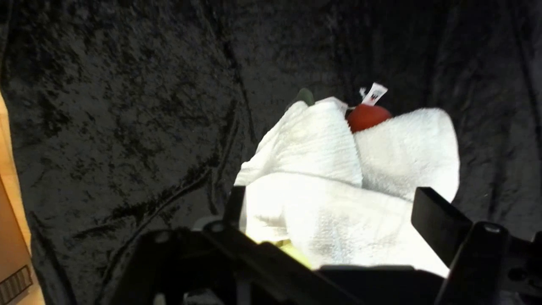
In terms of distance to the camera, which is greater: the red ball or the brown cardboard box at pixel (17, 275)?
the brown cardboard box
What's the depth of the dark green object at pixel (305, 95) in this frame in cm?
38.9 cm
